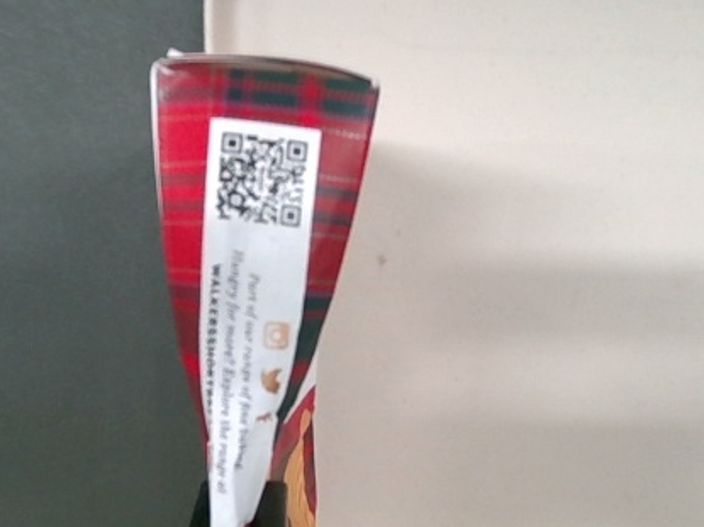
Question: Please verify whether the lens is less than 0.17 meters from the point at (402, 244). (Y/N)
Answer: N

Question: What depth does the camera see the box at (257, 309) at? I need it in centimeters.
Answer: Its depth is about 11 centimeters.

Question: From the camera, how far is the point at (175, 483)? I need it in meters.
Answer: That's 0.29 meters.

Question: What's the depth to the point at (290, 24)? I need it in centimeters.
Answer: I'd estimate 26 centimeters.

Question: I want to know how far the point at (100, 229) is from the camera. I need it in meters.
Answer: 0.27 meters, roughly.

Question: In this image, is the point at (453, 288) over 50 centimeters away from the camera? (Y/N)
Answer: N

